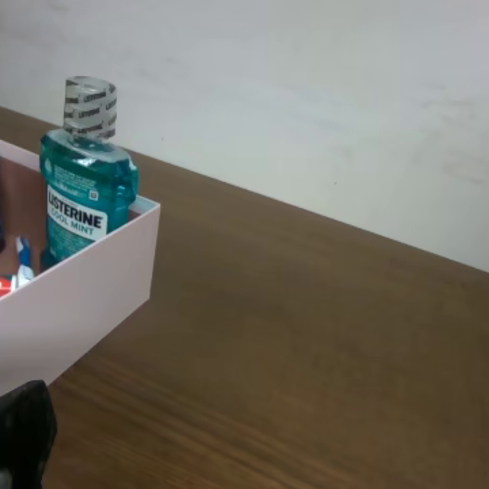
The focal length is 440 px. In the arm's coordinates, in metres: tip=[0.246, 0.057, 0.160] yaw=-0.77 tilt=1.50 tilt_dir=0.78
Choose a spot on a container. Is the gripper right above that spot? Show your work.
Container: pixel (38, 326)
Where the gripper would land: below the image
Error right in the image ≈ -0.107 m
Error up in the image ≈ 0.132 m
Image right, in the arm's axes = (cos(yaw), sin(yaw)) = (cos(-0.77), sin(-0.77)) = (0.718, -0.696)
Image up, in the arm's axes = (-sin(yaw), cos(yaw)) = (0.696, 0.718)
Move = error right * image right + error up * image up = -0.107 * (0.718, -0.696) + 0.132 * (0.696, 0.718) = (0.015, 0.169) m
Target = tip + move = (0.246, 0.057) + (0.015, 0.169) = (0.261, 0.226) m
Length of the move = sqrt(0.015^2 + 0.169^2) = 0.170 m
Lined up (within 0.02 m)? 0.170 >= 0.02, so no
